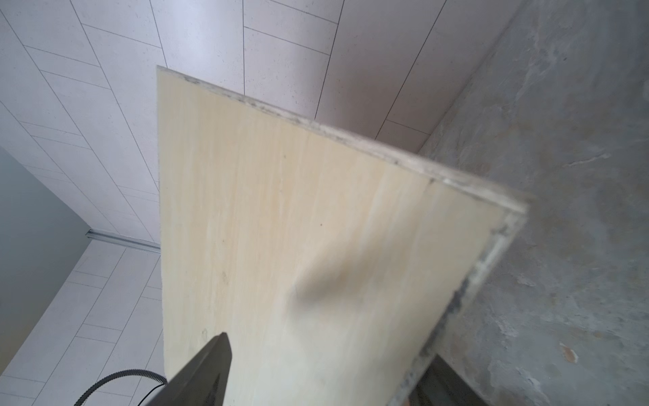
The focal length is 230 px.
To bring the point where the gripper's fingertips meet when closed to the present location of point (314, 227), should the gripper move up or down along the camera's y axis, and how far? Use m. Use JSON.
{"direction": "up", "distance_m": 0.045}

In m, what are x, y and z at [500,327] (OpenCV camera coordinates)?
(0.163, 0.095, 0.200)

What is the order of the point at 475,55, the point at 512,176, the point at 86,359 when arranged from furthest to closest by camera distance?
1. the point at 86,359
2. the point at 475,55
3. the point at 512,176

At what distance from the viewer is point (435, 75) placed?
1.109ft

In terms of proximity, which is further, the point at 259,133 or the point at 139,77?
the point at 139,77

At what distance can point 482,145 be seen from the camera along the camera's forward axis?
265 mm

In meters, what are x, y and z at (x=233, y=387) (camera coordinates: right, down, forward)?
(-0.052, 0.103, 0.143)

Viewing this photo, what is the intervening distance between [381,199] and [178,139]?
0.120 metres

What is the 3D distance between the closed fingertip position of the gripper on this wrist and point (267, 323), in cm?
3.1

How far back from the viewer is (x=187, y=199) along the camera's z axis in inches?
5.43

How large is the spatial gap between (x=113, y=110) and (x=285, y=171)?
0.584m

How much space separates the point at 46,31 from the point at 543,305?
723 millimetres

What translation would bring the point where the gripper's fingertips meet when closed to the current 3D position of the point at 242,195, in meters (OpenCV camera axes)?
(-0.036, -0.058, 0.013)

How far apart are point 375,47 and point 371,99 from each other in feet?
0.236

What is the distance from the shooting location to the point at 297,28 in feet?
1.057

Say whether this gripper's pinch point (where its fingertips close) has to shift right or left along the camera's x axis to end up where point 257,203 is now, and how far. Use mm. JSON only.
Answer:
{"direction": "left", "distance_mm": 27}

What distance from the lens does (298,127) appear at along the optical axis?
0.080 m

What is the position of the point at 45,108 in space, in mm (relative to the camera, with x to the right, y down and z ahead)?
(-577, -208, 485)

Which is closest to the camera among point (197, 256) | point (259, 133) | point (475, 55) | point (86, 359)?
point (259, 133)

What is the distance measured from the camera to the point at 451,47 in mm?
309

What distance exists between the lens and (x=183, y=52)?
0.369m

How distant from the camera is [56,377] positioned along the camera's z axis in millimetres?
727

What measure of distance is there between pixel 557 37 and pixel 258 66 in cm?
36.4

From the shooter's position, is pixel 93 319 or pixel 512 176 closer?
pixel 512 176

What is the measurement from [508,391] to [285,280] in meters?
0.217

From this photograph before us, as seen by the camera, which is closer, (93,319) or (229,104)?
(229,104)

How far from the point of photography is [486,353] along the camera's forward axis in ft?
0.678
